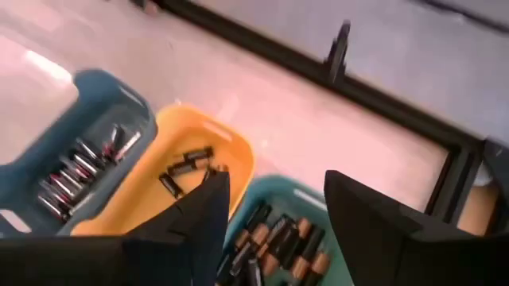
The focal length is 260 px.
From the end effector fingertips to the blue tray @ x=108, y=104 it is 25.8 centimetres.
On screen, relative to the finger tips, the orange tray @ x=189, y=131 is higher.
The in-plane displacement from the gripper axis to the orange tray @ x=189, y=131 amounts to 7.7 centimetres to the left and 2.8 centimetres down.
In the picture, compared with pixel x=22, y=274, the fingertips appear higher.
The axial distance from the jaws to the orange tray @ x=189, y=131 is 15.5 centimetres.
